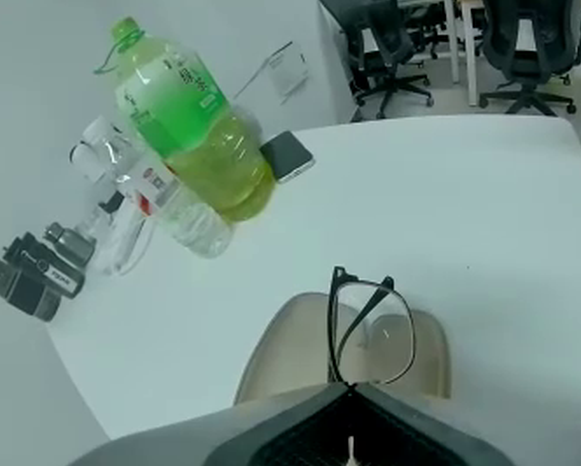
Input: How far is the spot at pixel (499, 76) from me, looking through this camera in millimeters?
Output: 1501
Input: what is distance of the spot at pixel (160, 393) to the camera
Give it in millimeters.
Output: 287
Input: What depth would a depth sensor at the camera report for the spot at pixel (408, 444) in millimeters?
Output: 57
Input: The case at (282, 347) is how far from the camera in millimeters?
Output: 197
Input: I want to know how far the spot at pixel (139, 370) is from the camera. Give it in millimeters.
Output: 328
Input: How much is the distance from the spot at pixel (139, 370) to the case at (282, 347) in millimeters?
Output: 265
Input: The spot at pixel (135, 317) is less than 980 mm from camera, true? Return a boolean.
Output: true
